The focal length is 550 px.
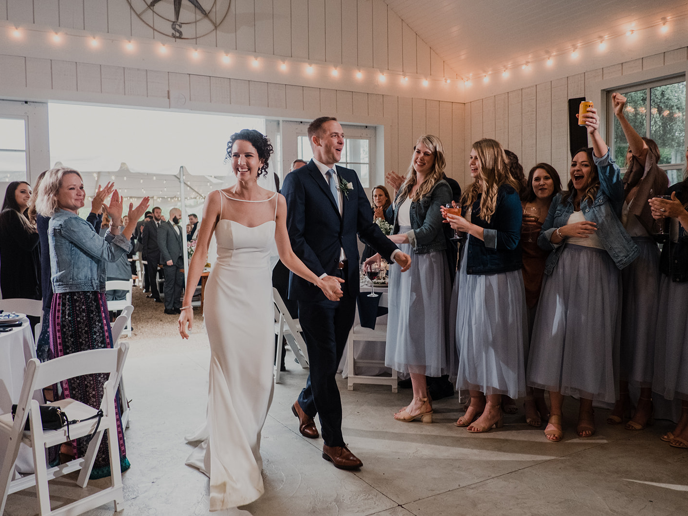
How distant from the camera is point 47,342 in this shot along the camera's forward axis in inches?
128

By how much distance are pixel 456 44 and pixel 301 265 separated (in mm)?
5699

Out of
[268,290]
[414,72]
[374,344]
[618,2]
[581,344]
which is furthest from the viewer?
[414,72]

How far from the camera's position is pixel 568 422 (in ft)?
12.2

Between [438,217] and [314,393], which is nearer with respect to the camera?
[314,393]

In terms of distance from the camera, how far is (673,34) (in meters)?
5.39

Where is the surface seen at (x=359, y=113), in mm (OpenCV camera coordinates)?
(213, -1942, 7337)

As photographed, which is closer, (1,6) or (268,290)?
(268,290)

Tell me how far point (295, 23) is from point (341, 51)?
69 cm

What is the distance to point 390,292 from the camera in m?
3.84

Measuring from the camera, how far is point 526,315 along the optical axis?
360 cm

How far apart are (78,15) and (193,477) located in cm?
508

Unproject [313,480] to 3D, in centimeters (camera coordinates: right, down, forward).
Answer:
(-16, 117, 286)

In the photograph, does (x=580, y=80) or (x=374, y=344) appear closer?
(x=374, y=344)

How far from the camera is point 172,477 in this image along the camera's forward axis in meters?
2.93

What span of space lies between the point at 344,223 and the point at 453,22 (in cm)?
504

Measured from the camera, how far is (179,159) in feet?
40.9

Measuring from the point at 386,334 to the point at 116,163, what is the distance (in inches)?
238

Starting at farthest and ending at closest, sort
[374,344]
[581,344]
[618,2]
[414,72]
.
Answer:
[414,72] > [618,2] > [374,344] > [581,344]

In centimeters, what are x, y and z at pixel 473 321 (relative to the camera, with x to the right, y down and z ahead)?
(82, 40, 347)

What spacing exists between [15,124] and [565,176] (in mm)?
6181

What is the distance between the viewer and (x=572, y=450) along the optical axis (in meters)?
3.22

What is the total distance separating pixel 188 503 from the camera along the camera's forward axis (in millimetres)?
2649
